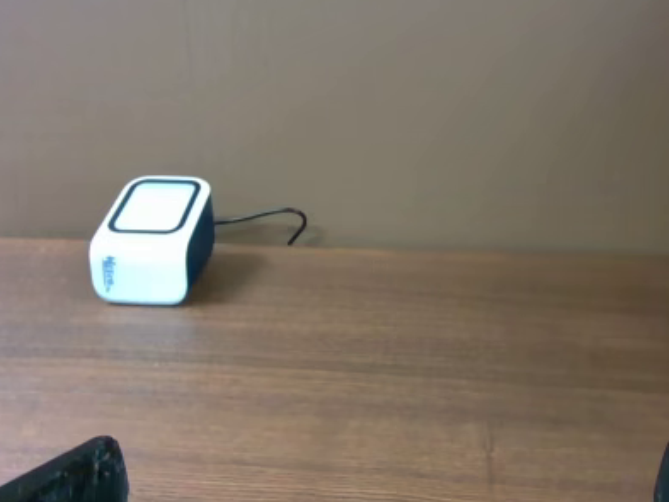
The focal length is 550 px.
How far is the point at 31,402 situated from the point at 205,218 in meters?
0.22

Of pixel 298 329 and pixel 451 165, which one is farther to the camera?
pixel 451 165

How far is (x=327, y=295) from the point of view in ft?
1.77

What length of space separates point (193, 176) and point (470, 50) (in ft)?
1.09

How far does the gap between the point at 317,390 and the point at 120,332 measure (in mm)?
189

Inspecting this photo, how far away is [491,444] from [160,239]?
33.3 cm

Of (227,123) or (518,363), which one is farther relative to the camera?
(227,123)

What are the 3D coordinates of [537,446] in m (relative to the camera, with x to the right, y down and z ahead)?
(0.132, 0.127, 0.344)

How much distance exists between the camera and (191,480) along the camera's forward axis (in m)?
0.33

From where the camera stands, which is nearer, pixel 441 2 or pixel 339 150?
pixel 441 2

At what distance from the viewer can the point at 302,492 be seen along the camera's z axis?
32.0cm

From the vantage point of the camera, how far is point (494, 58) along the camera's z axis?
0.55 m

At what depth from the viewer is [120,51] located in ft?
1.96

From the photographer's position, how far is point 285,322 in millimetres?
495

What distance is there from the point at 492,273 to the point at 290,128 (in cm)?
26.7

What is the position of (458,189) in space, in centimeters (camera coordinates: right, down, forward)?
(14.0, -6.9, 60.9)

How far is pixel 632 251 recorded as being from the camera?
24.09 inches

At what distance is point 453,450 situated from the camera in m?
0.34

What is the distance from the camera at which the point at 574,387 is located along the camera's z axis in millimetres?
397

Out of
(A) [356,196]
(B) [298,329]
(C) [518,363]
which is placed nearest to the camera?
(C) [518,363]

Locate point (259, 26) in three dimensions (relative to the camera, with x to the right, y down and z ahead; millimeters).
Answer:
(-73, -226, 569)

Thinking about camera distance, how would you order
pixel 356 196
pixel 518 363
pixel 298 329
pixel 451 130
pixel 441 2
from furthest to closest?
pixel 356 196 > pixel 451 130 > pixel 441 2 > pixel 298 329 > pixel 518 363

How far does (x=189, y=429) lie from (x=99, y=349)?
0.447 ft
